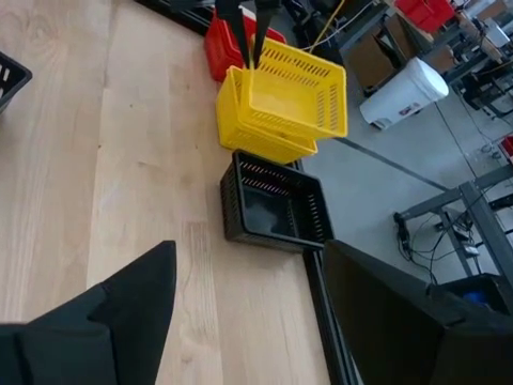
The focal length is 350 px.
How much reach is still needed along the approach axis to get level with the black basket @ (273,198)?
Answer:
~0.376 m
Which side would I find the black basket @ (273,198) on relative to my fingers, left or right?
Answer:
Right
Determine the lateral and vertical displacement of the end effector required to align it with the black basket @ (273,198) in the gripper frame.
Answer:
0.070 m right; 0.128 m down
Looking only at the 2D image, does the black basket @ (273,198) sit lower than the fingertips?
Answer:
No
